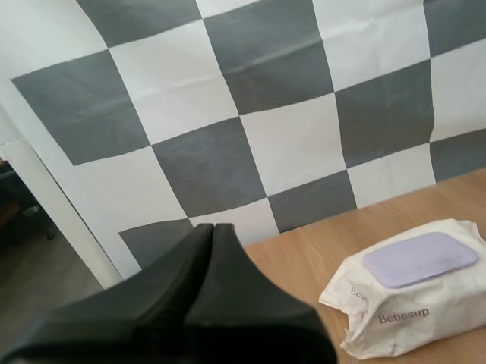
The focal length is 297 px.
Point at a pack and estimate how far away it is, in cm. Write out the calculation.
Position in the image: (406, 291)
Edges: (390, 238), (427, 343)
Apparent size = √((427 - 390)² + (343 - 238)²) = 111 px
Actual size ≈ 12.3 cm
Depth = focal length · actual size / apparent size = 297 · 12.3 / 111 = 32.9 cm
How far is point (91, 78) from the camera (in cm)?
43.7
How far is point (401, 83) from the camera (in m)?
0.469
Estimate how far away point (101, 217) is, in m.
0.543
